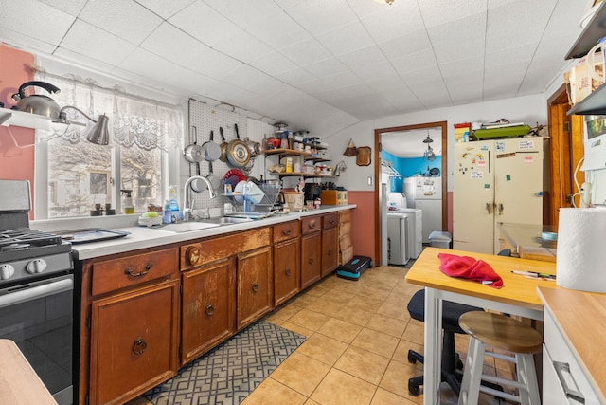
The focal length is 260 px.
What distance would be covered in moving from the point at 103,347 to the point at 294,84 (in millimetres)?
2546

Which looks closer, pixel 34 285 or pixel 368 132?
pixel 34 285

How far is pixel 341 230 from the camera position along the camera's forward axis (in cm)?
368

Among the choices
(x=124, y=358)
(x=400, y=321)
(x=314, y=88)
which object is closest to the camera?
(x=124, y=358)

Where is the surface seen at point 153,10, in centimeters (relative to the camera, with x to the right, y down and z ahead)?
(-87, -112, 154)

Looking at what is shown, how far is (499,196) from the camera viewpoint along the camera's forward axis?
9.75 ft

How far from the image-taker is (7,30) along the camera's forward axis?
4.86 feet

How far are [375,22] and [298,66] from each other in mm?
781

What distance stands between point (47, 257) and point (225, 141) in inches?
76.4

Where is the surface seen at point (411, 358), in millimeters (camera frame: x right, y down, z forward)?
(751, 1082, 1815)

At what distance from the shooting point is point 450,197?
348 centimetres

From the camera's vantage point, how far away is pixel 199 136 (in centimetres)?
260

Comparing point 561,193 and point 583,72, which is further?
point 561,193

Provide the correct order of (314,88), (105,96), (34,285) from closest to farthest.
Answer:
(34,285) < (105,96) < (314,88)

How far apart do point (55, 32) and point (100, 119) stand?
0.50m

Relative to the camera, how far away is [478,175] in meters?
3.07

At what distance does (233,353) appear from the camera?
1911mm

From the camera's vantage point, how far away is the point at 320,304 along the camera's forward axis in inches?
107

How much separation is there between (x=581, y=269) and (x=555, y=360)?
0.39 m

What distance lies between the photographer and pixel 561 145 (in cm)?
267

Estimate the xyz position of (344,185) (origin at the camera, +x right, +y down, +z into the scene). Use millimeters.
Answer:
(673, -278, 4281)

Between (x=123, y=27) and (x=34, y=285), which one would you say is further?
(x=123, y=27)

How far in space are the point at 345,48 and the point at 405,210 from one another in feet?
11.3
